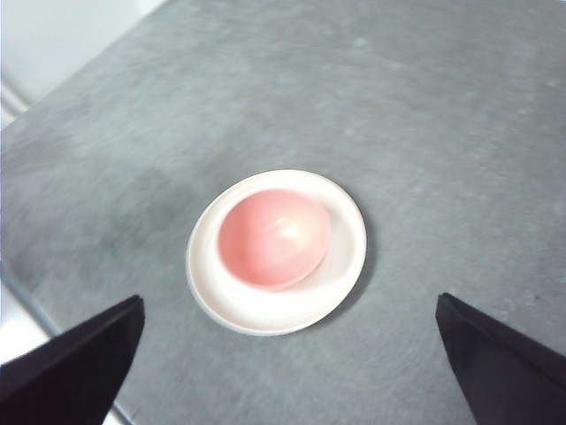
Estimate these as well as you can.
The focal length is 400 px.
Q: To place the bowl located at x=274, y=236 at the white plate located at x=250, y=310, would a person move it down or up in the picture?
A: down
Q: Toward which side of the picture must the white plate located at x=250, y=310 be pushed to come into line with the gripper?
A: right
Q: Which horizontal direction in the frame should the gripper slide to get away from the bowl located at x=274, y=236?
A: right
